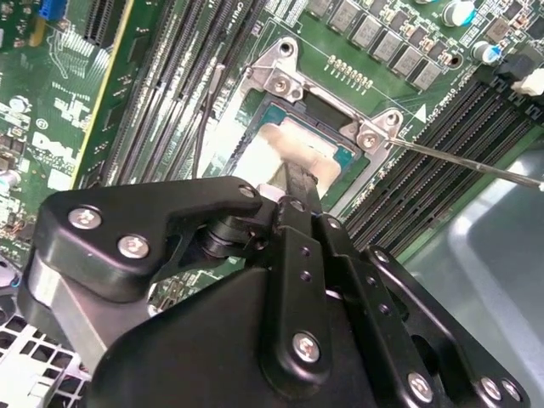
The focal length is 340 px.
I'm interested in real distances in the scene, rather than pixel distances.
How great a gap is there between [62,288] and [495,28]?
0.546ft

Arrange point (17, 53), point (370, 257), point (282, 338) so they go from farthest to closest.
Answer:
point (17, 53) → point (370, 257) → point (282, 338)

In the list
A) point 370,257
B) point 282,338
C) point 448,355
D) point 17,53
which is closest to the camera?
point 282,338

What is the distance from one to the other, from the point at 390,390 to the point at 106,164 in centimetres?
15.2

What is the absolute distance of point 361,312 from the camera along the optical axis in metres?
0.086

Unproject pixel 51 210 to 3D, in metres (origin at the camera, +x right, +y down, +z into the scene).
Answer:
(-0.045, 0.002, 0.068)

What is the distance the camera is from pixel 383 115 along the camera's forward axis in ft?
0.491

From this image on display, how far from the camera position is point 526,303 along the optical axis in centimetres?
12.9

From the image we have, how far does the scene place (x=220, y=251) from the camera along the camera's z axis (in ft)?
0.367

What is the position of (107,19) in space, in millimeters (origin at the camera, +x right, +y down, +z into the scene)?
(-62, -69, 127)

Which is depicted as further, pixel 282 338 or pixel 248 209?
pixel 248 209

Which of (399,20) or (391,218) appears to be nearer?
(399,20)

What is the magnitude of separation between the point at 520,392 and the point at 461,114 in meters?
0.109

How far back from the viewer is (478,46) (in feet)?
0.439

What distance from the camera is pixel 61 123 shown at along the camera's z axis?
159 mm

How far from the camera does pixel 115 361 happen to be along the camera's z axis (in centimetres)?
5.4

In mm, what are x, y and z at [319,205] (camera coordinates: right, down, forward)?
(20, 2, 142)

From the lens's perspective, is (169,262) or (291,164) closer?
(169,262)

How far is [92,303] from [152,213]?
2.5 centimetres

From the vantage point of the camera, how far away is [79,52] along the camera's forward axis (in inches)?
5.60

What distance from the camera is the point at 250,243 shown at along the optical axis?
0.376 ft

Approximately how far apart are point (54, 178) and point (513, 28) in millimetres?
221

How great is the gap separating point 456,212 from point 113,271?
168 mm
